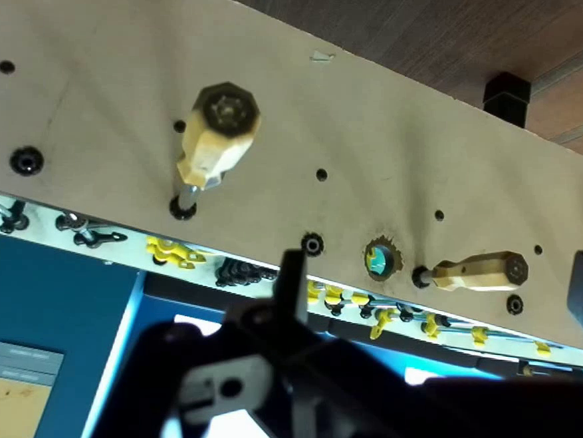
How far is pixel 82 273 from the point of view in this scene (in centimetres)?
169.9

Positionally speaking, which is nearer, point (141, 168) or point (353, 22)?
point (141, 168)

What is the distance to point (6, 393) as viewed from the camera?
5.133 feet

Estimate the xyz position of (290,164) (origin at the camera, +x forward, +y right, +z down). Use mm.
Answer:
(567, -1, -63)

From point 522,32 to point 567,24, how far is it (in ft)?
0.41

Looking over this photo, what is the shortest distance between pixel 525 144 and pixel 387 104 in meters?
0.23

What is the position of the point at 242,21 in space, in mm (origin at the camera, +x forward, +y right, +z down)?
(579, -57, -232)

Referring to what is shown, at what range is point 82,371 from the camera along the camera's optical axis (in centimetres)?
163.8

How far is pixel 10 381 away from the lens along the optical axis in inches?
61.95

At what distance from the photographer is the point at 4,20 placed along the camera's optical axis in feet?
1.63

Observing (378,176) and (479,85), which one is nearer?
(378,176)

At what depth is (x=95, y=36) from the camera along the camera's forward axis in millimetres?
522

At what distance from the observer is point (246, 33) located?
57.8cm

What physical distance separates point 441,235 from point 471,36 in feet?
3.46

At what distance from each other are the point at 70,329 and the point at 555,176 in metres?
1.52

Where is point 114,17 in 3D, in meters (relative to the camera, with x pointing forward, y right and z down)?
(0.531, -0.184, -0.211)

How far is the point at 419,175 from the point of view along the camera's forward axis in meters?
0.62

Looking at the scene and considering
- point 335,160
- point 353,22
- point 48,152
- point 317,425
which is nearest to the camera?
point 317,425

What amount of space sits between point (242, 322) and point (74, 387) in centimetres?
172.3

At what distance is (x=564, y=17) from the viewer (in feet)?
4.10

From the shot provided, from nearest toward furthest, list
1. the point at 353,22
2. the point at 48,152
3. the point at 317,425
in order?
1. the point at 317,425
2. the point at 48,152
3. the point at 353,22

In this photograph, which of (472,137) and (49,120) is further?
(472,137)

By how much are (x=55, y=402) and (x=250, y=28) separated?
4.759 ft
